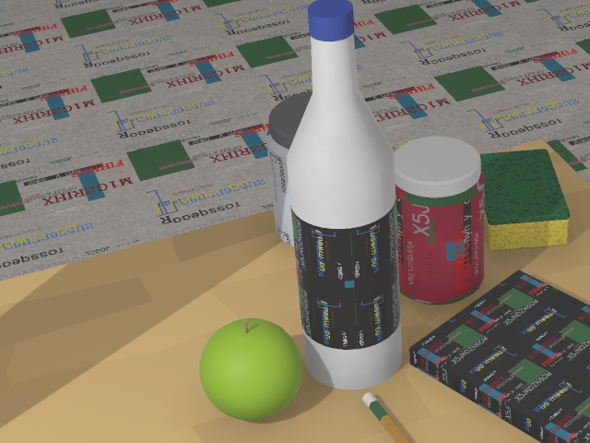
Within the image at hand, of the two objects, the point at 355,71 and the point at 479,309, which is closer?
the point at 355,71

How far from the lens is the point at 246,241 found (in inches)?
47.14

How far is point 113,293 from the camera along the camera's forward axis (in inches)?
45.27

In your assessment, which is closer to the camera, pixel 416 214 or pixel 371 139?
pixel 371 139

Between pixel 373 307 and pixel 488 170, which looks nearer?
pixel 373 307

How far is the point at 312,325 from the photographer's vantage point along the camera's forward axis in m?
1.008

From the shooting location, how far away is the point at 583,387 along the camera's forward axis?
986mm

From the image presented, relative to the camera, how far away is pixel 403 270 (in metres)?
1.093

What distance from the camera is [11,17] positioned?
3169 millimetres

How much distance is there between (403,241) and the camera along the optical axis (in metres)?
1.075

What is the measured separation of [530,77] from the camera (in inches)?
108.19

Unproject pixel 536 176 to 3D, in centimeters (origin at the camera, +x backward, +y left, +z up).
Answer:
(-118.6, -21.2, 3.9)

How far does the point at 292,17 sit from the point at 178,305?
2.003 m

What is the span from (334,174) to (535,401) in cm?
22.6

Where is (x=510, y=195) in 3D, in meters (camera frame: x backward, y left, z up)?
(-1.166, -0.186, 0.023)

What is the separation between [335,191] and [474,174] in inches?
6.48

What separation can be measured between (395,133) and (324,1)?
172.5 cm

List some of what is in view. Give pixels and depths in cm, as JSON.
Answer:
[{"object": "sponge", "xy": [523, 201], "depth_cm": 115.6}]
